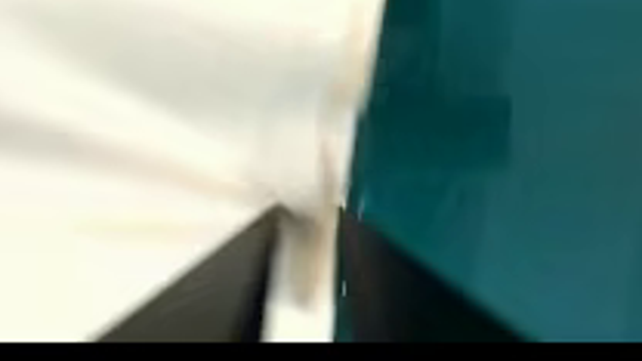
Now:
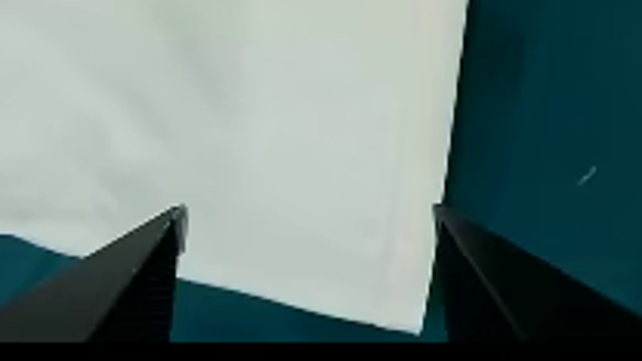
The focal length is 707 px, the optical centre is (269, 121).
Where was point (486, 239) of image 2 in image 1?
on the gripper
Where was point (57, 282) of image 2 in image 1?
on the gripper
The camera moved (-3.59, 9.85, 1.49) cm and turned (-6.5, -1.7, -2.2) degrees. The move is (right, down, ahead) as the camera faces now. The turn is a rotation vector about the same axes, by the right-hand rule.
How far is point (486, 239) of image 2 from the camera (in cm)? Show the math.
Match in image 1: it moves with the camera, so can't triangulate
Depth ≈ 14.6 cm
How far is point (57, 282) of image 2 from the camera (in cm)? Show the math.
Match in image 1: it moves with the camera, so can't triangulate
Depth ≈ 12.6 cm
